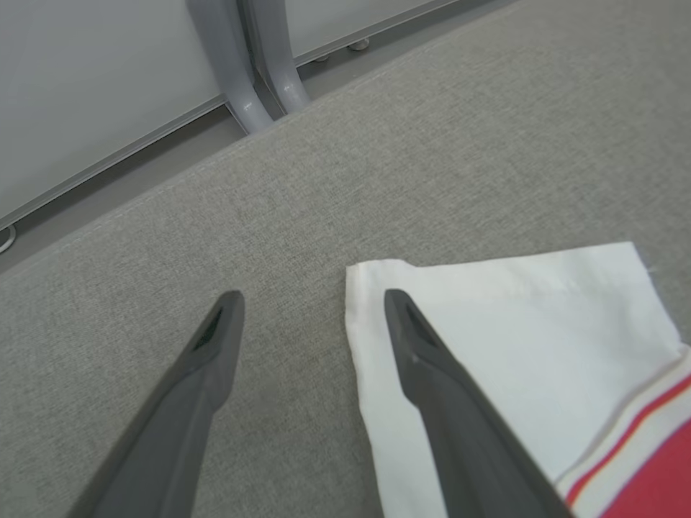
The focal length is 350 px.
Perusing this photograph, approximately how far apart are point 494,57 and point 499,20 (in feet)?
0.107

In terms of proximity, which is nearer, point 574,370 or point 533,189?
point 574,370

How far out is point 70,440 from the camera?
135 millimetres

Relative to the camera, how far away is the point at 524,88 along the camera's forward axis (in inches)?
7.84

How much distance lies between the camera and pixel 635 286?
16.0 cm

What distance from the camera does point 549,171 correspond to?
7.10 inches

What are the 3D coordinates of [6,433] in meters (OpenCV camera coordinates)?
(-0.148, 0.076, 0.135)

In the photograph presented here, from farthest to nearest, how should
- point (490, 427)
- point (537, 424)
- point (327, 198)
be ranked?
point (327, 198)
point (537, 424)
point (490, 427)

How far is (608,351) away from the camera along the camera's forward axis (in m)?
0.151

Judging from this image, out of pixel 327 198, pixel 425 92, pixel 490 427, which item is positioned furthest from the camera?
pixel 425 92

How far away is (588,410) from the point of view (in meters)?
0.142

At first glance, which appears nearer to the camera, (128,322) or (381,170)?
(128,322)

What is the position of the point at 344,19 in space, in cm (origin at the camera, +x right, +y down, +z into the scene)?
(-0.1, -31.6, 47.2)

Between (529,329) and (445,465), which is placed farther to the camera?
(529,329)

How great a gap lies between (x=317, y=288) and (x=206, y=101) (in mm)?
404

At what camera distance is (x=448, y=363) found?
7.9cm

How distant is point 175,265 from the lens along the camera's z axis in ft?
0.530

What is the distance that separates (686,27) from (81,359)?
39.1 cm

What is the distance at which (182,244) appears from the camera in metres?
0.166

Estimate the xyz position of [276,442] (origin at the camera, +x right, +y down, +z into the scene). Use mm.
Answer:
(-28, 74, 137)

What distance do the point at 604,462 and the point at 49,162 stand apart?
1.894 feet

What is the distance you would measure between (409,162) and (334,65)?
405 millimetres

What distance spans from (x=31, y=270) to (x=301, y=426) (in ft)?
0.505
